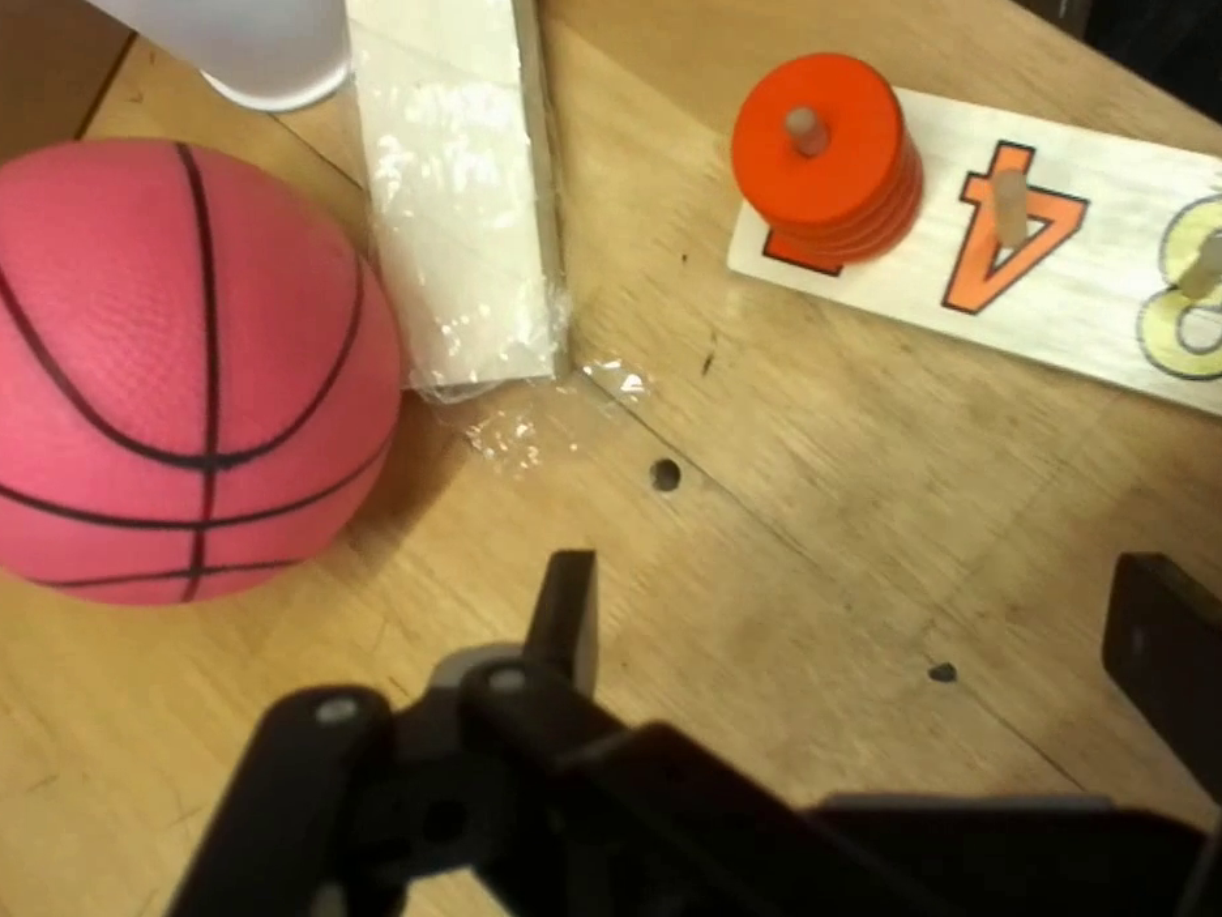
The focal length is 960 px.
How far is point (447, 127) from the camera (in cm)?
26.3
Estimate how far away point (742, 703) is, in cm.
26.2
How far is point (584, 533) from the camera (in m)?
0.28
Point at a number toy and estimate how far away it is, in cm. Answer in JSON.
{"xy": [1101, 290], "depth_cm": 21.9}
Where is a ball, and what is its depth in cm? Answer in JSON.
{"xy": [141, 370], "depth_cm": 19.9}
